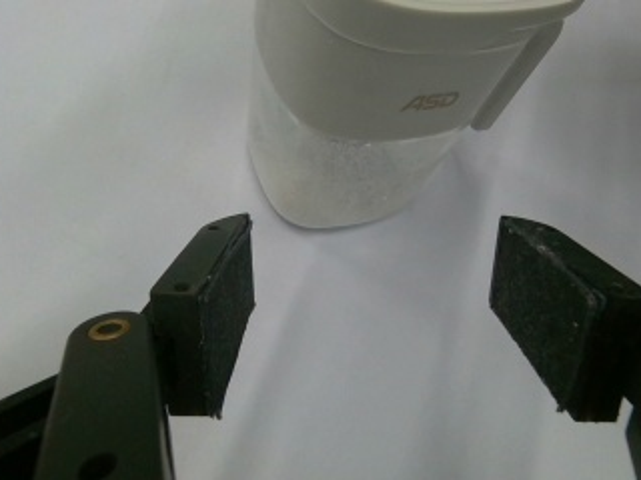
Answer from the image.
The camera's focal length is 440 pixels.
Of the two, point (x=307, y=287) and point (x=237, y=29), which is closest to the camera? point (x=307, y=287)
Depth reading at point (x=509, y=199)? Give it in cm. 22.0 centimetres
depth from camera for point (x=17, y=417)
Give it in cm. 6.5 centimetres
Checking: how far is point (x=591, y=283) from my camera right now? Give it in cm. 7.3 centimetres
Depth reading at point (x=615, y=353)? Give it in cm. 7.3 centimetres
Point (x=495, y=391) — depth? Give it in cm. 17.4 centimetres
